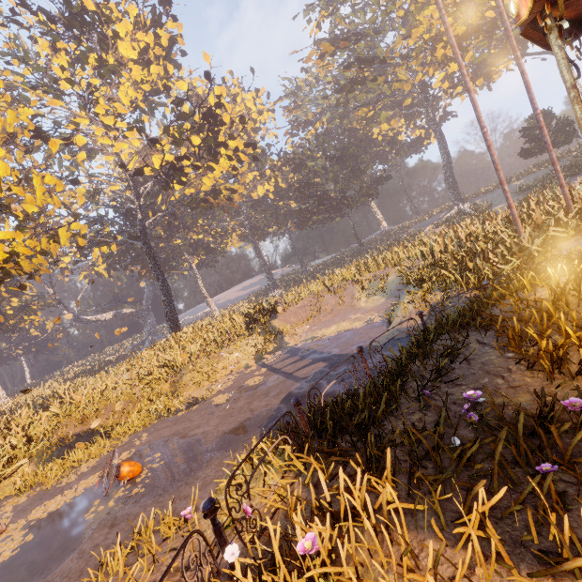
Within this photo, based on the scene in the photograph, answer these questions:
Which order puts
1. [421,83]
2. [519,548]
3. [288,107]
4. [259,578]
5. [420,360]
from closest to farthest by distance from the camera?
[519,548]
[259,578]
[420,360]
[421,83]
[288,107]

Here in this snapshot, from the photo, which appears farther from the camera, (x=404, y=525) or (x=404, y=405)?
(x=404, y=405)

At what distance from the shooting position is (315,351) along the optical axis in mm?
12878

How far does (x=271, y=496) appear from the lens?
3.76 metres

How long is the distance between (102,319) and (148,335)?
26.8 ft

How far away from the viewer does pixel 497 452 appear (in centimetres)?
240

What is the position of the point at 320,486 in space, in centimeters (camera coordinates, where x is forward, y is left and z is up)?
(352, -35, -230)

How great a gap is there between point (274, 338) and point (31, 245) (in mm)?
11623

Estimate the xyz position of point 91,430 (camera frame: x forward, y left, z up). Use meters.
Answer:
(12.00, 7.91, -5.53)

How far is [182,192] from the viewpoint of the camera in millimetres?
50034

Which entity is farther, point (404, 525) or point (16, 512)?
point (16, 512)

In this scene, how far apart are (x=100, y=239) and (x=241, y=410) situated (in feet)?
98.0

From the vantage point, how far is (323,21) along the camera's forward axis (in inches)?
1629

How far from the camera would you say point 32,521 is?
290 inches

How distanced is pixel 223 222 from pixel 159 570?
62.7 metres

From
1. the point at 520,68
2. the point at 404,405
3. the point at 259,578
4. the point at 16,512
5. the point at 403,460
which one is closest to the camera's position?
the point at 259,578

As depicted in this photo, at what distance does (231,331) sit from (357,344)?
931 centimetres

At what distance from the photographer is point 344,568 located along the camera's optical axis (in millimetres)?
2108

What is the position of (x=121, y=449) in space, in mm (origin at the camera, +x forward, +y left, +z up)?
(10095, 5660, -5287)

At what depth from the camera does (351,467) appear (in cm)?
355

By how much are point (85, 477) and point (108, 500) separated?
2742 mm

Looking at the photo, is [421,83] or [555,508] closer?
[555,508]

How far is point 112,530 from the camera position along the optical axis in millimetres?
5697
